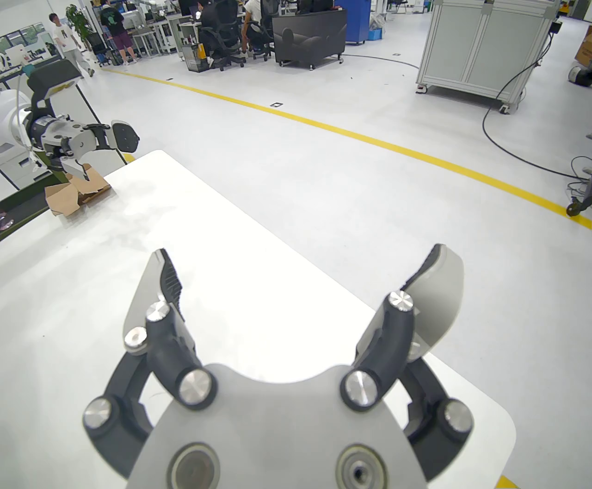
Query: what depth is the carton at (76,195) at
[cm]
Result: 51.6 centimetres.
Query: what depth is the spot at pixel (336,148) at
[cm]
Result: 178.8 centimetres.
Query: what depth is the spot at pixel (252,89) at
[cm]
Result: 280.9 centimetres.
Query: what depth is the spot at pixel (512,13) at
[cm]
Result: 157.0 centimetres.
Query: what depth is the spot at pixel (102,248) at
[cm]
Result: 46.0 centimetres.
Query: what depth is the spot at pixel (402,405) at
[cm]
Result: 25.2 centimetres.
